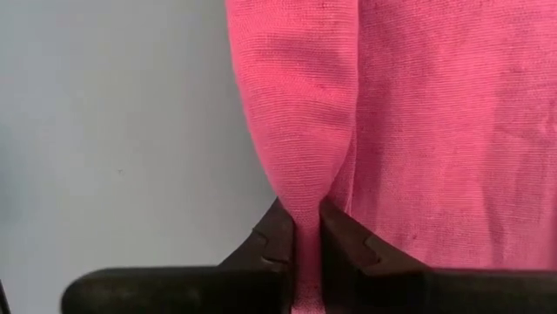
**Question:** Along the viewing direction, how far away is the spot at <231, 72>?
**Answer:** About 0.113 meters

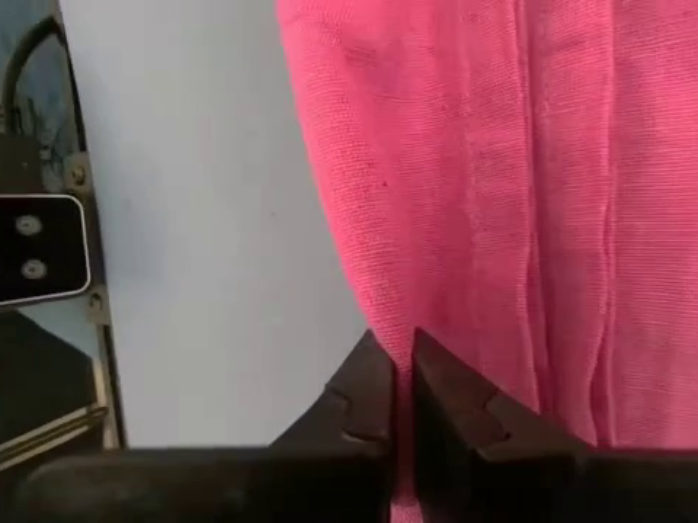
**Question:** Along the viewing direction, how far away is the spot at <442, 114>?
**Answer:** About 0.114 meters

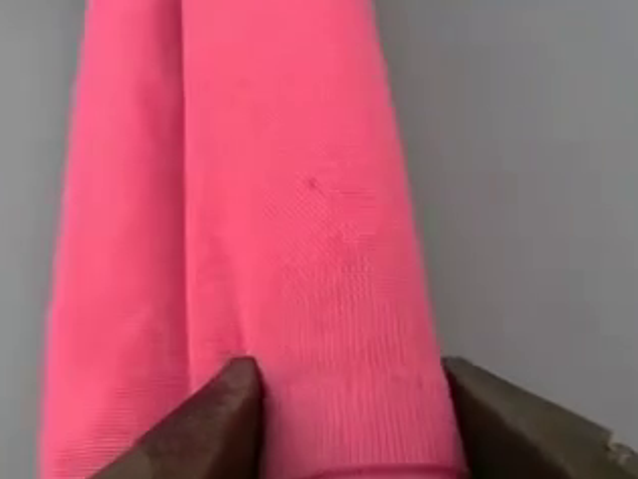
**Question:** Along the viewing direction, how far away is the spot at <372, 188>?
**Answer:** About 0.111 meters

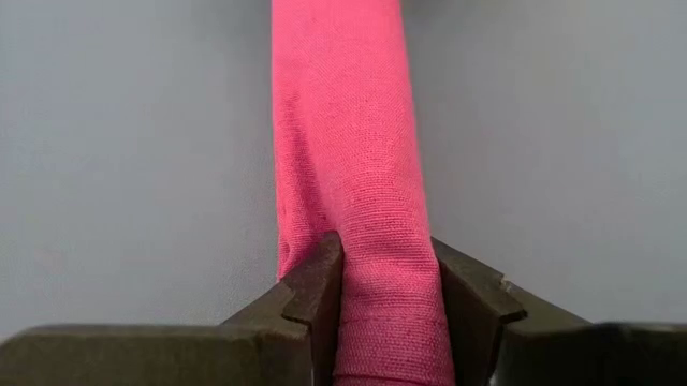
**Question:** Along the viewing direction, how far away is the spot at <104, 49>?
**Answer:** About 0.144 meters

